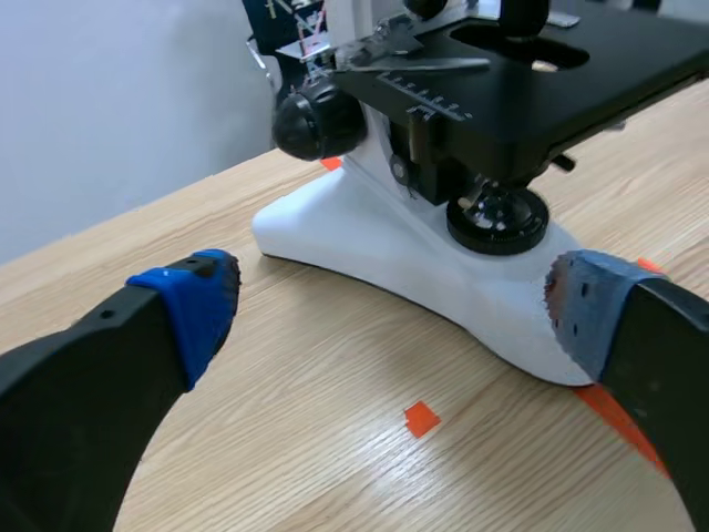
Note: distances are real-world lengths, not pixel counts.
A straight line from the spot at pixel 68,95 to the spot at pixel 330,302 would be 1.093 meters long.
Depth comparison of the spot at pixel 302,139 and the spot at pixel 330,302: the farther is the spot at pixel 330,302.
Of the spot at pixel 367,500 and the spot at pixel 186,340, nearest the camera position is the spot at pixel 186,340.
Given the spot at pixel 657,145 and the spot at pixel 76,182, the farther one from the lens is the spot at pixel 76,182.
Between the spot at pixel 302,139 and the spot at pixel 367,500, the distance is 0.232 meters.
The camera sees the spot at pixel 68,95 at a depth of 1.065 meters.
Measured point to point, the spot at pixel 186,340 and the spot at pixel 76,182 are 1.327 meters apart.
